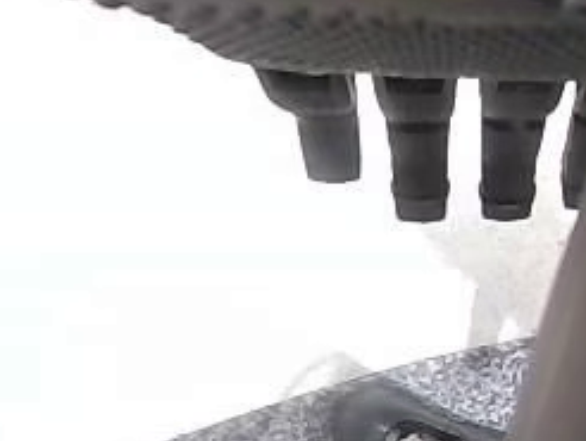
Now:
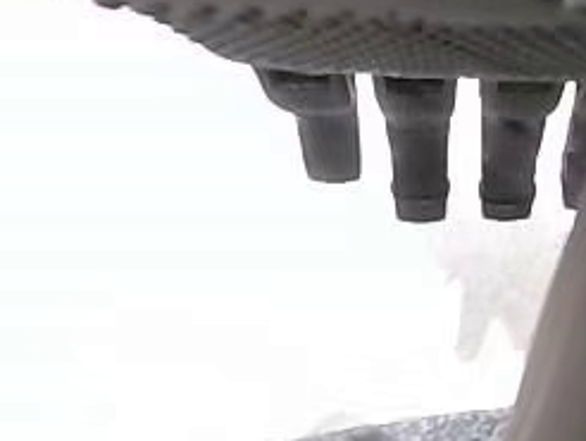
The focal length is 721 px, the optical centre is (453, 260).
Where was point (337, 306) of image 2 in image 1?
[330, 254]
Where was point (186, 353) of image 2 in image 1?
[183, 318]
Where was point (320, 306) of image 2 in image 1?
[313, 256]
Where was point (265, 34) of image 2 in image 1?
on the gripper
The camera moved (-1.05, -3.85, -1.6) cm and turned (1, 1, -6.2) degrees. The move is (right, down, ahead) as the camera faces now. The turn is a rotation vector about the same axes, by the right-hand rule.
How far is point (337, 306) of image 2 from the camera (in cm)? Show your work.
Same point in image 1: (330, 254)
Lens distortion: small
Corrected for the turn = (330, 254) rotated by (-1, -1, 6.2) degrees = (318, 253)
Shift in y = 253 - 306 = -53 px
Pixels from centre = 253 - 260 = -7 px
Depth = (focal length * move down - pixels from centre * move ahead) / shift = (721 * (-3.85) - (-7) * (-1.6)) / (-53) = (-2775.85 - 11.2) / (-53) = -2787.05 / (-53) = 52.6 cm
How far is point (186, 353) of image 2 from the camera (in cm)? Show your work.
Same point in image 1: (183, 318)
Lens distortion: small
Corrected for the turn = (183, 318) rotated by (-1, -1, 6.2) degrees = (163, 301)
Shift in y = 301 - 353 = -52 px
Pixels from centre = 301 - 260 = 41 px
Depth = (focal length * move down - pixels from centre * move ahead) / shift = (721 * (-3.85) - 41 * (-1.6)) / (-52) = (-2775.85 - (-65.6)) / (-52) = -2710.25 / (-52) = 52.1 cm
